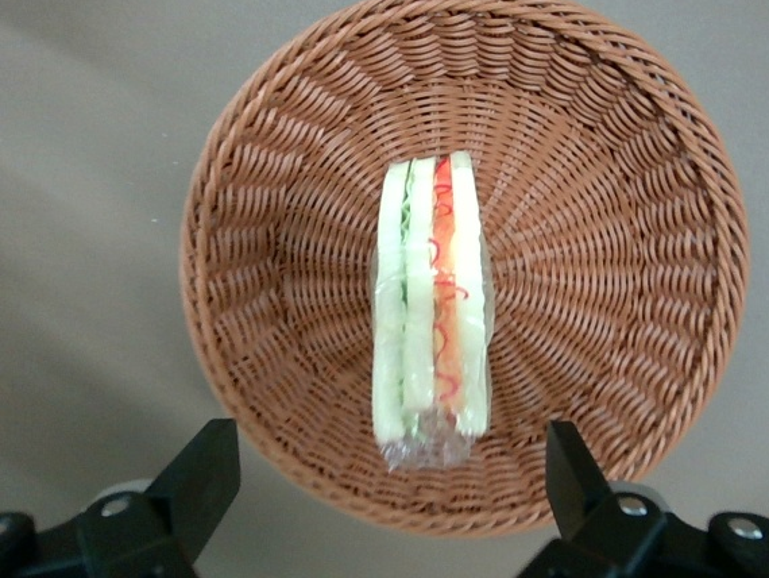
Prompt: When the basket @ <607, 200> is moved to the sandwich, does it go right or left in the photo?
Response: left

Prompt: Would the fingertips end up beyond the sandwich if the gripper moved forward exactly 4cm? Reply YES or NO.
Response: NO

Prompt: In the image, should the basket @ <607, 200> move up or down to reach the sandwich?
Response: down

